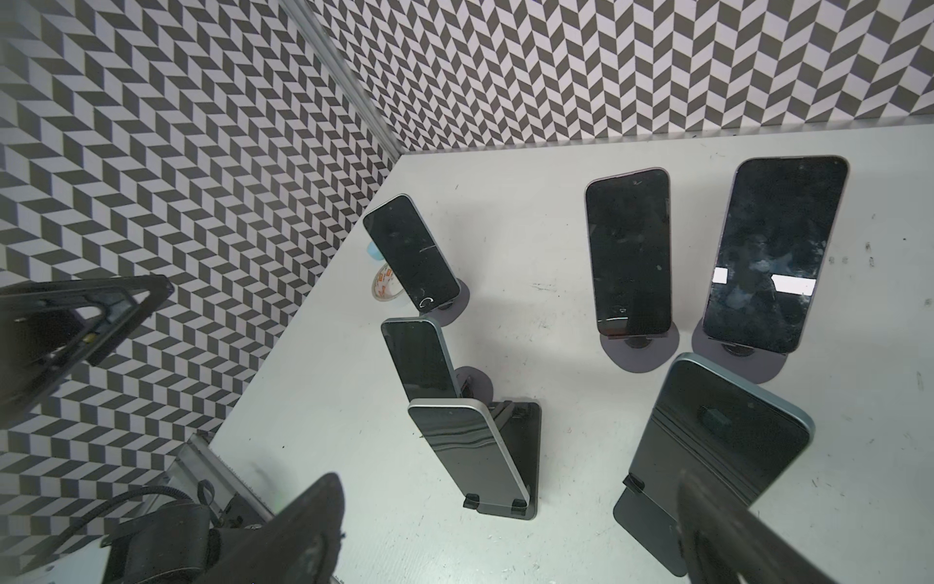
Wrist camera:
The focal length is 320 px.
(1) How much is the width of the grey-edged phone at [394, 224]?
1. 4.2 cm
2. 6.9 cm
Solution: 2
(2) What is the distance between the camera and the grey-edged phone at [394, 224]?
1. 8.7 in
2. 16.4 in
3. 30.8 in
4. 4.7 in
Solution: 2
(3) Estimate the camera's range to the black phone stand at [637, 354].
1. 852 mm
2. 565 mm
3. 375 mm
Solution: 3
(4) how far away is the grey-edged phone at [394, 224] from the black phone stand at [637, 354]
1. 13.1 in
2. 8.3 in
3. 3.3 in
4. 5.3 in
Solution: 1
